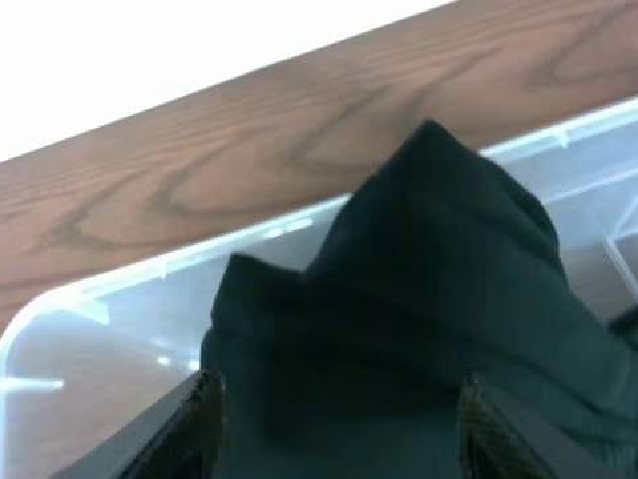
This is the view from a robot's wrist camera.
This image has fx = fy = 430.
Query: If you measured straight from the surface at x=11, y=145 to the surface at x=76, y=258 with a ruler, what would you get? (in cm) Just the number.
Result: 14.1
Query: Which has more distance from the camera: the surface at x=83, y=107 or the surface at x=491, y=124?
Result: surface at x=83, y=107
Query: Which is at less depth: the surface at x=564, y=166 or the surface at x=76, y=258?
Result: surface at x=564, y=166
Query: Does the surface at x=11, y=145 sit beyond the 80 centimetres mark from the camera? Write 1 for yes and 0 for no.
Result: 0
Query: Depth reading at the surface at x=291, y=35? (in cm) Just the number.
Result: 36.2
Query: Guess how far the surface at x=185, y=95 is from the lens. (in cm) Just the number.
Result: 39.0
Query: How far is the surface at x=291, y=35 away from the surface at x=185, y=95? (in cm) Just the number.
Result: 10.9
